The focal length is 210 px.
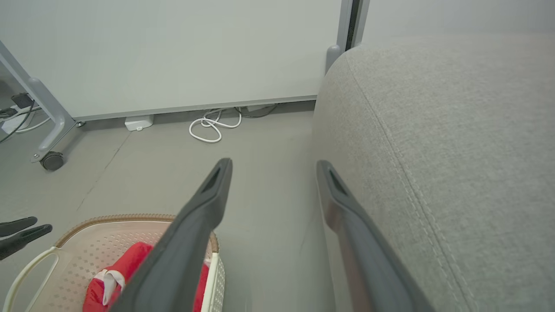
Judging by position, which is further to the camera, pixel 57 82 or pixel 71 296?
pixel 57 82

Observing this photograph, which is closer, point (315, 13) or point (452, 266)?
point (452, 266)

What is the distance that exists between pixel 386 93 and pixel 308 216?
350 millimetres

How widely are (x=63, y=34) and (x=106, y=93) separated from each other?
191mm

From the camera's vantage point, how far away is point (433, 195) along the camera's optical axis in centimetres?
15.1

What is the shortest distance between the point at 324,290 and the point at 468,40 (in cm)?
47.7

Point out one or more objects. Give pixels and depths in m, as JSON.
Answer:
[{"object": "castor wheel", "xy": [52, 161], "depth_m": 0.658}, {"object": "seat", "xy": [455, 130], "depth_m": 0.174}, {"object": "pale partition panel", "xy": [173, 52], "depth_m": 0.600}]

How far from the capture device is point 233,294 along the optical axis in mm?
407

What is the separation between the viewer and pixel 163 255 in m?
0.060

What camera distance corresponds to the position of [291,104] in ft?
2.757

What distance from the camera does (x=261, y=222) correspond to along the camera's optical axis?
50.5 cm

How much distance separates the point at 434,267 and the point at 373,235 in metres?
0.107

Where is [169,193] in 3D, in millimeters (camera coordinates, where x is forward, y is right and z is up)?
(581, -294, -107)

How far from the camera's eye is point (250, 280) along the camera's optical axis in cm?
42.2

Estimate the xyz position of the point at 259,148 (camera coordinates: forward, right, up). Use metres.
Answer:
(0.680, -0.052, 0.020)

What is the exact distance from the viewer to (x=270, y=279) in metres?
0.421

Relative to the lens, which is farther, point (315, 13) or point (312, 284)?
point (315, 13)

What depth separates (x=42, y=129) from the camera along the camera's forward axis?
0.851 m
